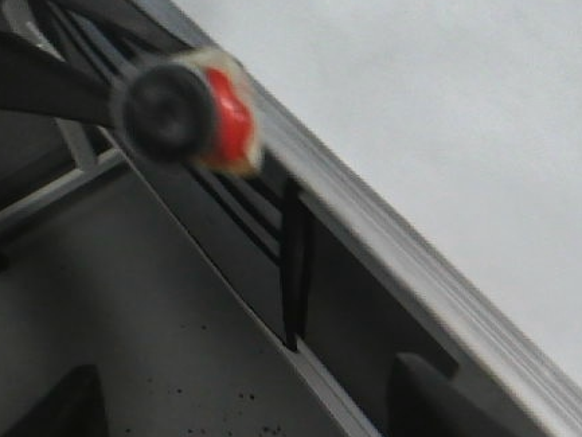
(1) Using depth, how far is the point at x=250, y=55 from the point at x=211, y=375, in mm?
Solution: 896 mm
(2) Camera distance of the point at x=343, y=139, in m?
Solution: 0.275 m
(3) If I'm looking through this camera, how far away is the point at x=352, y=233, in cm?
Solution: 26.6 cm
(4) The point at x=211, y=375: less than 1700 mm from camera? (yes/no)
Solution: yes
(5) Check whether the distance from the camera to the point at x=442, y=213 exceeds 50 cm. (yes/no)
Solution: no
